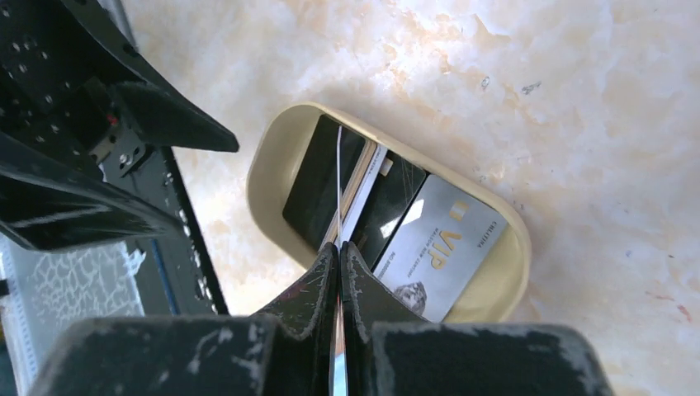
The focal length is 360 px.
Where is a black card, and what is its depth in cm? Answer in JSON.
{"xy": [397, 186], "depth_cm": 23.3}
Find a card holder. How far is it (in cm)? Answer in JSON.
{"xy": [492, 294], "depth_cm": 21.8}
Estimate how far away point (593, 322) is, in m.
0.19
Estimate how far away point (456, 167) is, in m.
0.23
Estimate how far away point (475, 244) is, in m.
0.21
